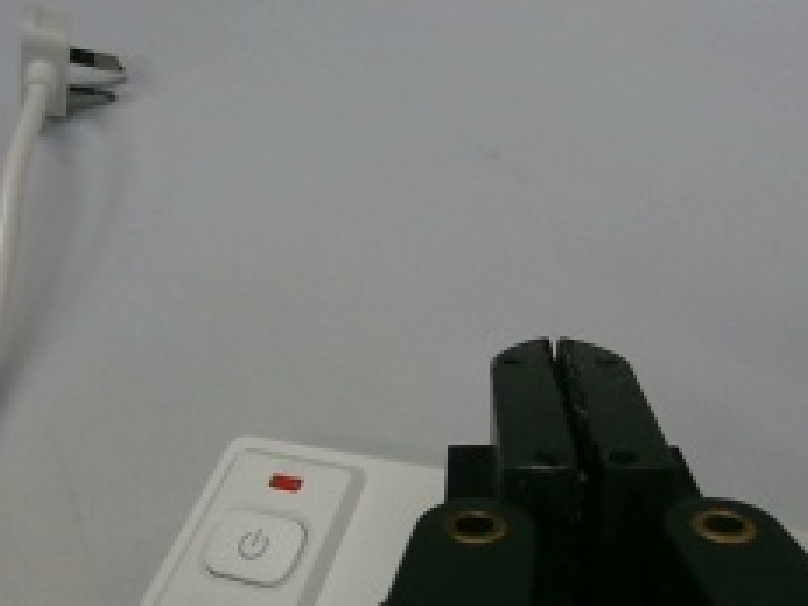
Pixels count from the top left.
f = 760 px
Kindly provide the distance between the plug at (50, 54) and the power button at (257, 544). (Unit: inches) 9.5 inches.
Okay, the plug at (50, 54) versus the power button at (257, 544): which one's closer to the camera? The power button.
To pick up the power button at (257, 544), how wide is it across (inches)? 0.5 inches.
